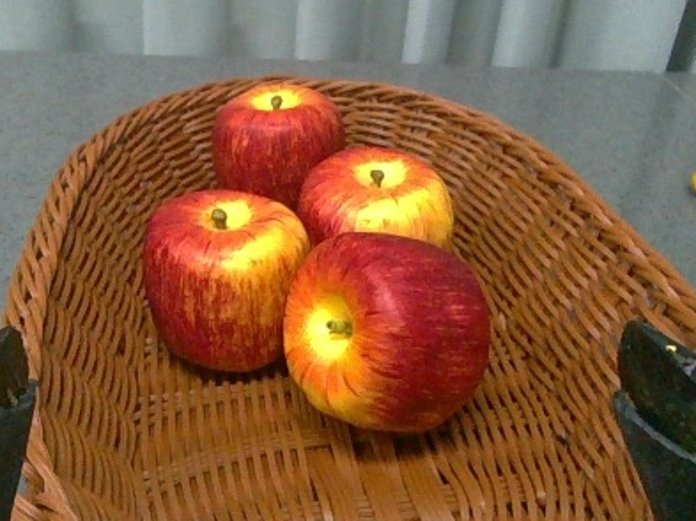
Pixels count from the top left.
Tell me if the tool tip is pointed at the apples at pixel [388, 325] with no more than 2 in of miss. True or false? False.
Along the approach direction, how far is the apples at pixel [388, 325] past the fingertips? Answer in a sentence. It's 3.6 in.
